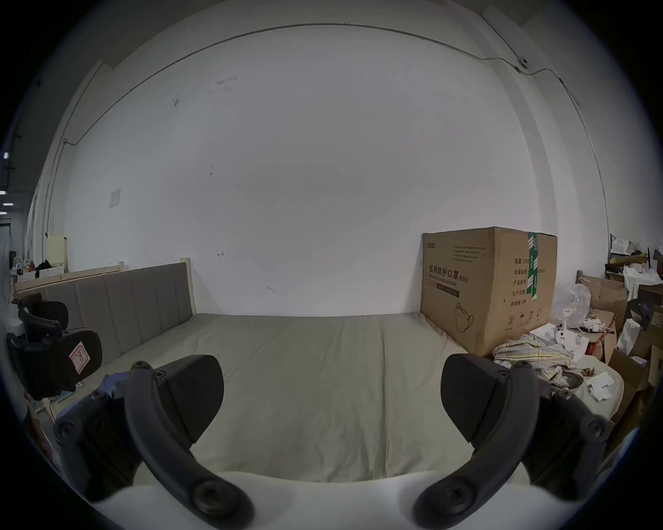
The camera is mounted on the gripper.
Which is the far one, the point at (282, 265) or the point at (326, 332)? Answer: The point at (282, 265), by depth.
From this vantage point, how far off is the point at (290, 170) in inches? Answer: 41.9 inches.
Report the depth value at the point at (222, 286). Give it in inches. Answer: Somewhere near 44.5 inches.
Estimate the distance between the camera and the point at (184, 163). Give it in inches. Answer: Depth: 41.0 inches.
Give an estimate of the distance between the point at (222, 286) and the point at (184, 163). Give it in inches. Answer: Straight line: 37.9 inches.
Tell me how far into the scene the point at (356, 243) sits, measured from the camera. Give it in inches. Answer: 43.7 inches or so.
